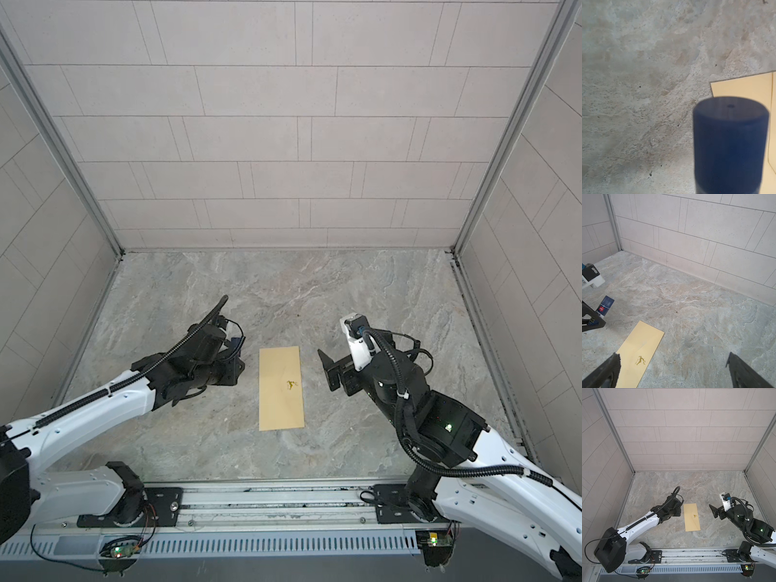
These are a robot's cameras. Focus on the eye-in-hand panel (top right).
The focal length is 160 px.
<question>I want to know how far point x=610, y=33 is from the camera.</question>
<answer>Around 21.3 cm.</answer>
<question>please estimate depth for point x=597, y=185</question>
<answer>It's roughly 17.8 cm from the lens.</answer>
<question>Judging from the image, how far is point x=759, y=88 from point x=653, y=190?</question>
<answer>roughly 17.4 cm</answer>
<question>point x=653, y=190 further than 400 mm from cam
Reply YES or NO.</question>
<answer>NO</answer>
